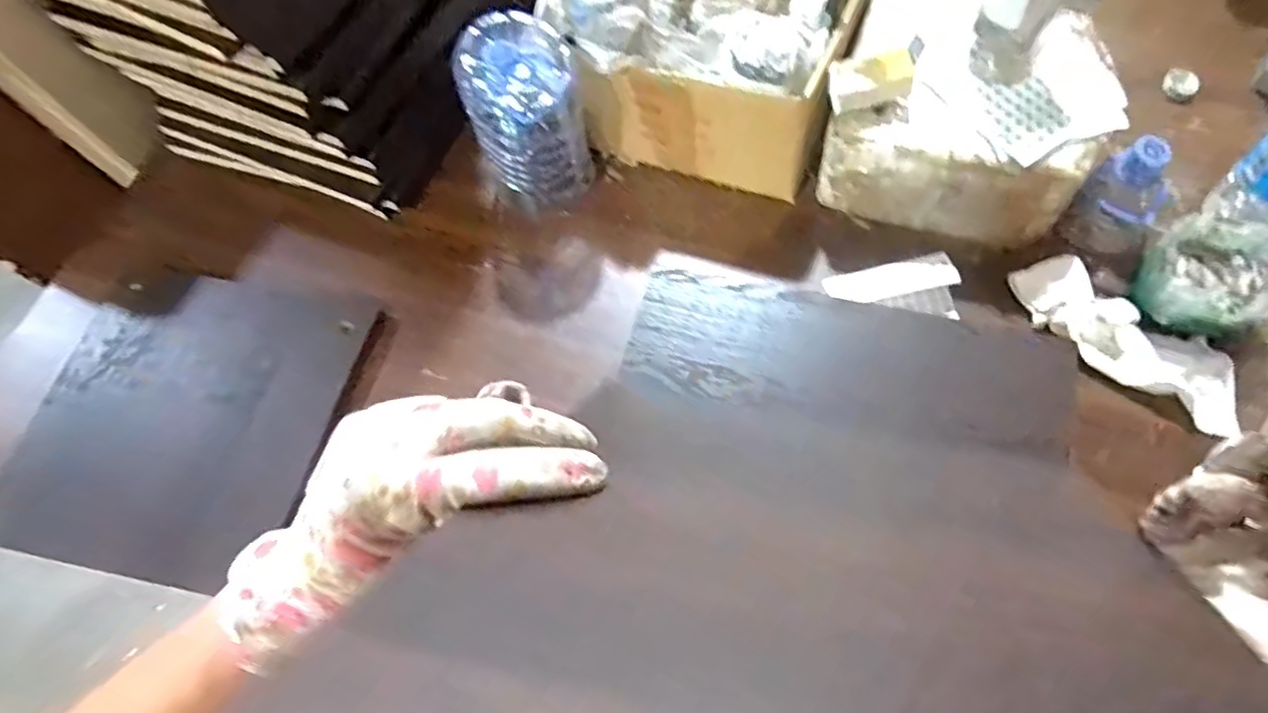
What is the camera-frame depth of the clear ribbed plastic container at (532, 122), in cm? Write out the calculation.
Edges: (497, 11), (552, 206)
True size parallel to the image plane ≈ 19.0 cm
Size in the image = √((552 - 497)² + (206 - 11)²) = 203 px
Focal length ≈ 610 px
Depth = focal length × true size / size in the image = 610 × 19.0 / 203 = 57.1 cm
